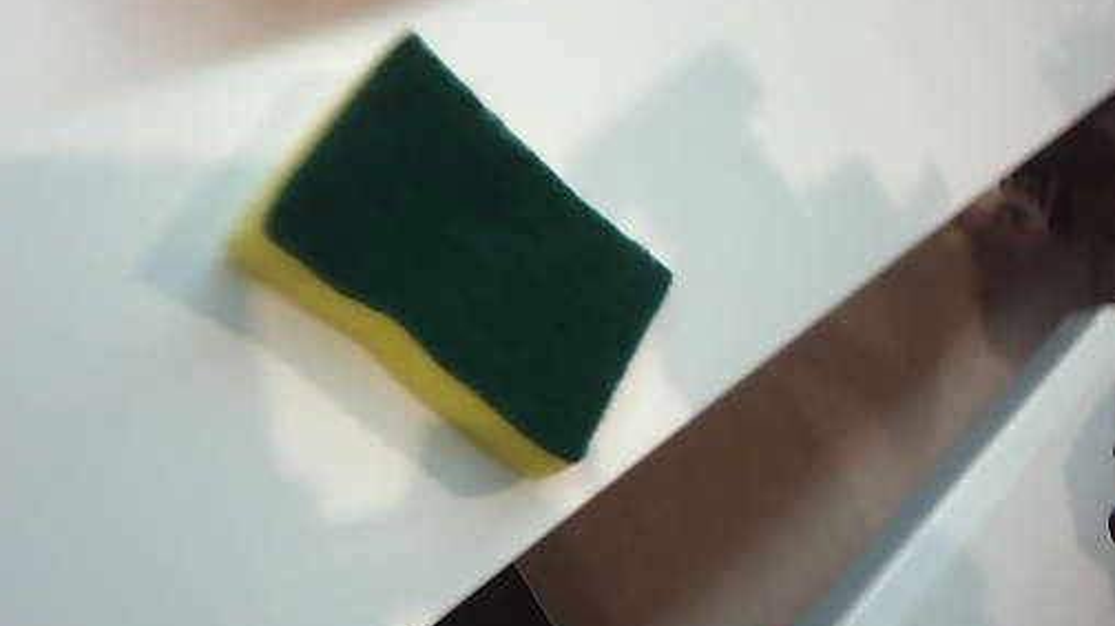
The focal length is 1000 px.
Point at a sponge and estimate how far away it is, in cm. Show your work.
Location: (463, 244)
Endpoints: (307, 134), (604, 409)
Apparent size = sqrt((604 - 307)^2 + (409 - 134)^2) = 405 px
Actual size ≈ 10.2 cm
Distance = focal length * actual size / apparent size = 1000 * 10.2 / 405 = 25.2 cm
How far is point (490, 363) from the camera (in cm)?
25.5
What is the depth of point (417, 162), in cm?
25.2
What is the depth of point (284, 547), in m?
0.244
